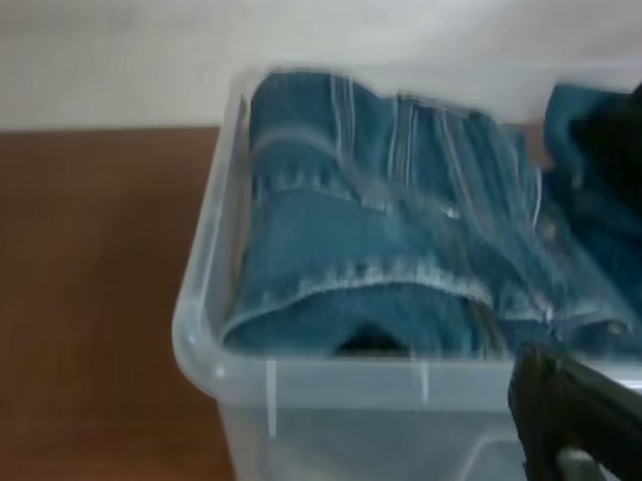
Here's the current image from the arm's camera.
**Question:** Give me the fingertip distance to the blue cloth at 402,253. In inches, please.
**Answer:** 4.8

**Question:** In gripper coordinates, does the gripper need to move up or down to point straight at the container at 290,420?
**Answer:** down

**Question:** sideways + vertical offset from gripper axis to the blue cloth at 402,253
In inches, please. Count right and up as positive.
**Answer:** [2.2, -1.6]

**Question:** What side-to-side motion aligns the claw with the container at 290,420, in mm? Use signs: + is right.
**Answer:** 13

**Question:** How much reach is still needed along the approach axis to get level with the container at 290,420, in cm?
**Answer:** 6.0

